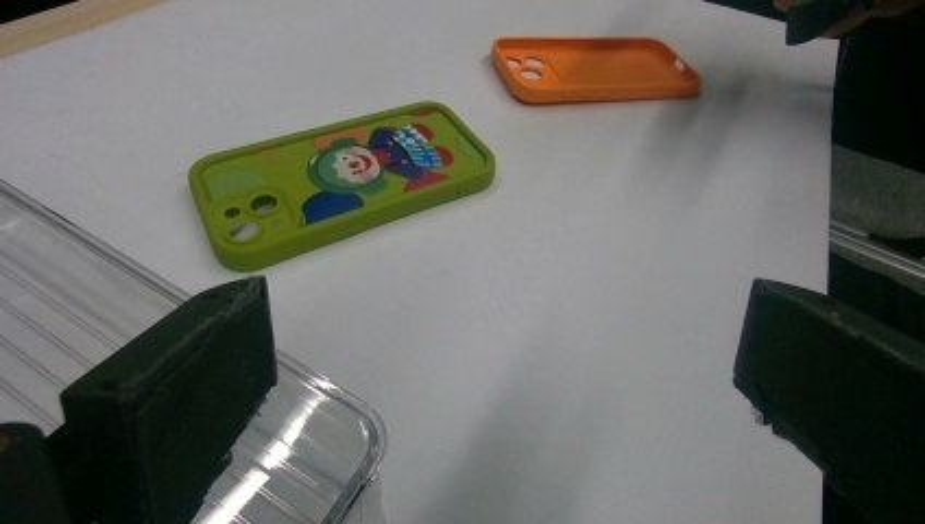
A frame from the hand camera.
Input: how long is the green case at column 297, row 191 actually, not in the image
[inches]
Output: It's about 5.9 in long.
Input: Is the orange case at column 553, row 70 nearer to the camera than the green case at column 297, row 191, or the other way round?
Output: The closer one is the green case.
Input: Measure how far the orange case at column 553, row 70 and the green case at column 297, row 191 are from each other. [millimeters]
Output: Looks like 225 mm.
